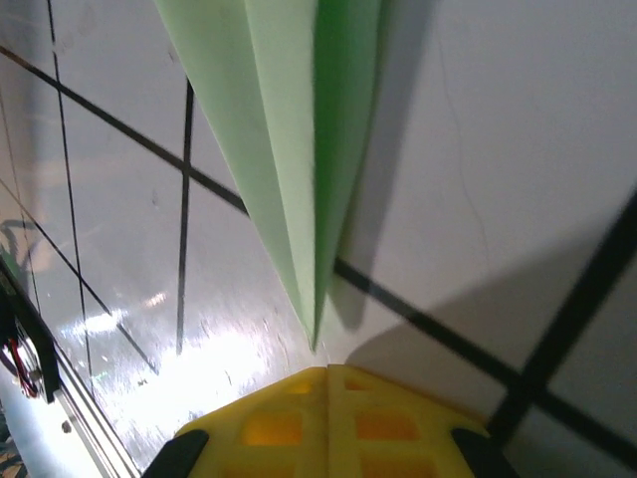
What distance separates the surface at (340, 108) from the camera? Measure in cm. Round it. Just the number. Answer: 7
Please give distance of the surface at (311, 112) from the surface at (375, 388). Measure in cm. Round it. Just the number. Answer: 6
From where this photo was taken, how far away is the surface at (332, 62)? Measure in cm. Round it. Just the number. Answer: 7
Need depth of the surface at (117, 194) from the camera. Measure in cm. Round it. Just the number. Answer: 15
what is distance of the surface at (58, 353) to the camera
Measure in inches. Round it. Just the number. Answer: 12
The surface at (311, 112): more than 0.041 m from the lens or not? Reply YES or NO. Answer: YES.
